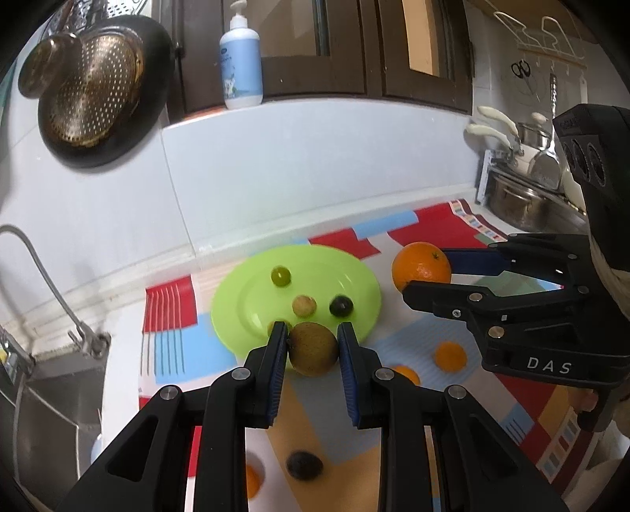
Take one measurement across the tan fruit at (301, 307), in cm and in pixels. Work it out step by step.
True size ≈ 2.9 cm
Opposite edges: (291, 307), (316, 307)
Size in the image = 316 - 291 = 25 px
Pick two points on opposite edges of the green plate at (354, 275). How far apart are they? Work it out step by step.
True size ≈ 22.2 cm
Opposite edges: (210, 311), (379, 285)
Size in the image = √((379 - 210)² + (311 - 285)²) = 171 px
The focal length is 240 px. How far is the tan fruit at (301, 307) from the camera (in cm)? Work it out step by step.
Distance from the camera = focal length · true size / size in the image = 240 · 2.9 / 25 = 27.8 cm
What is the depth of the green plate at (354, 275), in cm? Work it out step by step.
Distance from the camera = focal length · true size / size in the image = 240 · 22.2 / 171 = 31.2 cm
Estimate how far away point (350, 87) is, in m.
0.36
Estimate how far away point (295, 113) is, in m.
0.30
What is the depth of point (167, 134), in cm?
24.5
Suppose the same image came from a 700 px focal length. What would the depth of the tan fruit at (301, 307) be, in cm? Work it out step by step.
Distance from the camera = focal length · true size / size in the image = 700 · 2.9 / 25 = 81.2 cm
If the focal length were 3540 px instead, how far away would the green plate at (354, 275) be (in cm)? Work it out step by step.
Distance from the camera = focal length · true size / size in the image = 3540 · 22.2 / 171 = 459.6 cm
